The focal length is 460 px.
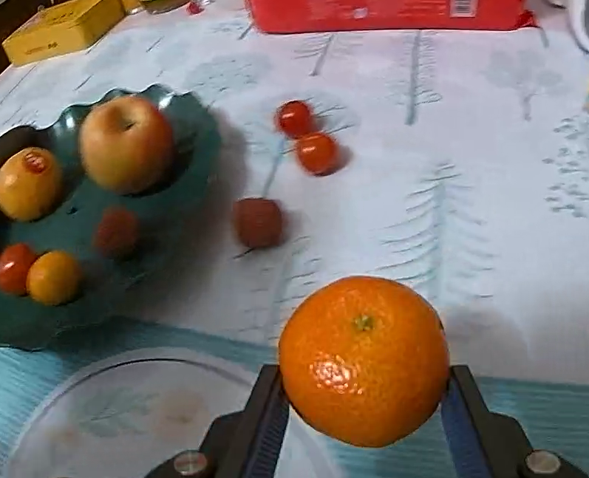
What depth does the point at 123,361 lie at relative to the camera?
231 millimetres

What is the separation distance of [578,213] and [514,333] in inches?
3.85

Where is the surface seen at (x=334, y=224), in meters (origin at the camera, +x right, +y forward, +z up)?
(0.023, 0.263, 0.008)

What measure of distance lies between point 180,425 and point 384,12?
388mm

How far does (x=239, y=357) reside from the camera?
0.726 feet

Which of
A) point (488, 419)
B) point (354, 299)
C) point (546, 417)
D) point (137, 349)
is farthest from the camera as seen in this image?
point (137, 349)

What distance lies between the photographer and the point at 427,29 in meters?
0.401

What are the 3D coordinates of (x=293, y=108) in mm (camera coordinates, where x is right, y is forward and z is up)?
(-2, 305, 91)

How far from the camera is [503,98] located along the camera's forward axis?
0.316m

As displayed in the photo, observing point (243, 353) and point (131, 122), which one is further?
point (131, 122)

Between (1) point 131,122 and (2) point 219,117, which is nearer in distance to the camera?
(1) point 131,122

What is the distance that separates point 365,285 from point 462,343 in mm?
117

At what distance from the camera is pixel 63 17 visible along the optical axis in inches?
20.44

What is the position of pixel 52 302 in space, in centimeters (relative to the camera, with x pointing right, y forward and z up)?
(-14.9, 24.6, -3.6)

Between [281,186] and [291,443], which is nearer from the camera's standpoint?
[291,443]

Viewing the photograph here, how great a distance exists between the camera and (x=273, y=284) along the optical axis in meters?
0.245

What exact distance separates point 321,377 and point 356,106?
27.1 cm

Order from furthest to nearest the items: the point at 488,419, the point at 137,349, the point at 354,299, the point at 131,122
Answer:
the point at 131,122, the point at 137,349, the point at 354,299, the point at 488,419

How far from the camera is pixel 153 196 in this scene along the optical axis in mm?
301

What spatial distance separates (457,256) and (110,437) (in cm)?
21.0

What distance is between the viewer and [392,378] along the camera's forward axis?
96 mm

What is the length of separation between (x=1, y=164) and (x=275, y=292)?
26.2cm

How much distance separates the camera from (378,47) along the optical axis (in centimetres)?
38.8
